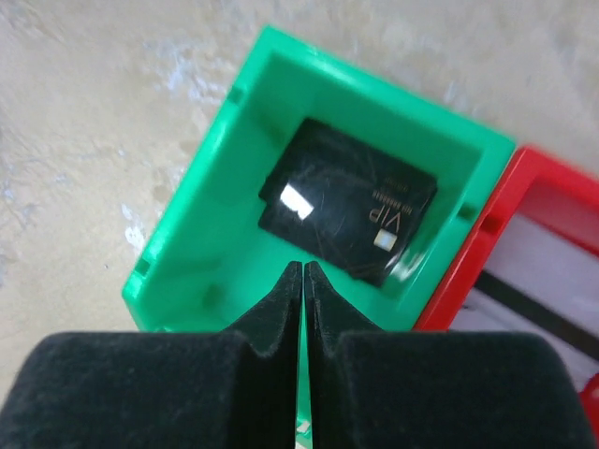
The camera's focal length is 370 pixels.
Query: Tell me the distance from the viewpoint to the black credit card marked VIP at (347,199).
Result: 0.223 m
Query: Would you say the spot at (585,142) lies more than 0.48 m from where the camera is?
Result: No
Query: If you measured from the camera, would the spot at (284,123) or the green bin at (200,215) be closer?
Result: The green bin at (200,215)
